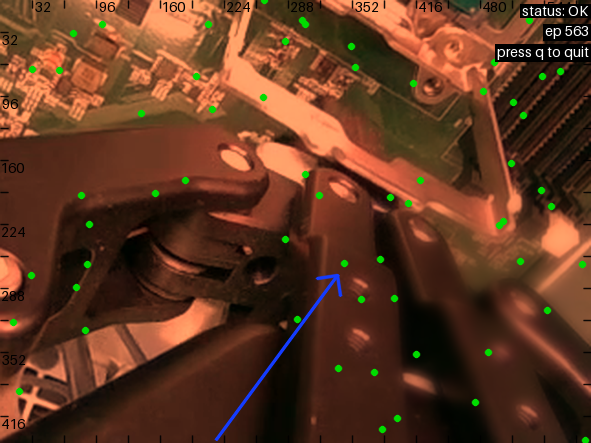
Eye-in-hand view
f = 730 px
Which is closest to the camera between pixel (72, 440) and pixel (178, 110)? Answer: Pixel (72, 440)
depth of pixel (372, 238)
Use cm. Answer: 12.1 centimeters
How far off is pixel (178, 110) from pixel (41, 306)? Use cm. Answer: 12.5 centimeters
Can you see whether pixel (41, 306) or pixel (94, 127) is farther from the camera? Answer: Pixel (94, 127)
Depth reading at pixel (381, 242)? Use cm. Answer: 13.2 centimeters
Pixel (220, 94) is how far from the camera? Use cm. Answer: 18.8 centimeters
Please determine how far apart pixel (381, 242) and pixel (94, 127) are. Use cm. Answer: 9.7 centimeters
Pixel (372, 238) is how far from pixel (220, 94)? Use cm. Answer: 8.3 centimeters
